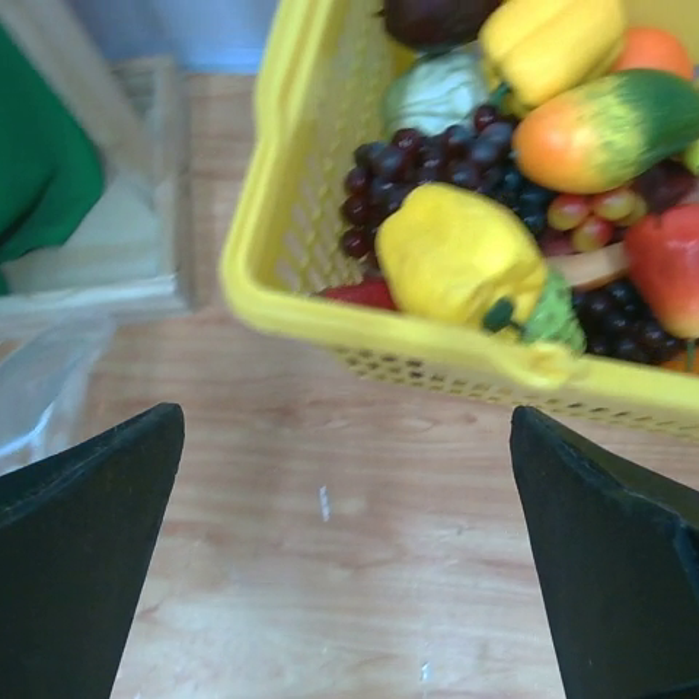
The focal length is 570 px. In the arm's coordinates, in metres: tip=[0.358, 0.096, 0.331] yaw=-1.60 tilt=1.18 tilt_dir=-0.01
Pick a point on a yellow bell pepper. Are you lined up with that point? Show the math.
Yellow bell pepper: at (545, 47)
Spot straight below the gripper: (373, 493)
Error right in the picture ≈ 0.106 m
Error up in the picture ≈ 0.243 m
Picture right, in the arm's axes = (cos(yaw), sin(yaw)) = (cos(-1.60), sin(-1.60)) = (-0.029, -1.000)
Picture up, in the arm's axes = (-sin(yaw), cos(yaw)) = (1.000, -0.029)
Move = error right · picture right + error up · picture up = 0.106 · (-0.029, -1.000) + 0.243 · (1.000, -0.029) = (0.240, -0.113) m
Goal = tip + move = (0.358, 0.096) + (0.240, -0.113) = (0.598, -0.017) m
Distance to move = √(0.240² + (-0.113)²) = 0.265 m
Lined up (within 0.02 m)? 0.265 ≥ 0.02, so no
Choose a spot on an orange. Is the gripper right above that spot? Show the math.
Orange: at (653, 47)
Spot straight below the gripper: (373, 493)
Error right in the picture ≈ 0.182 m
Error up in the picture ≈ 0.265 m
Picture right, in the arm's axes = (cos(yaw), sin(yaw)) = (cos(-1.60), sin(-1.60)) = (-0.029, -1.000)
Picture up, in the arm's axes = (-sin(yaw), cos(yaw)) = (1.000, -0.029)
Move = error right · picture right + error up · picture up = 0.182 · (-0.029, -1.000) + 0.265 · (1.000, -0.029) = (0.260, -0.190) m
Goal = tip + move = (0.358, 0.096) + (0.260, -0.190) = (0.618, -0.094) m
Distance to move = √(0.260² + (-0.190)²) = 0.322 m
Lined up (within 0.02 m)? 0.322 ≥ 0.02, so no
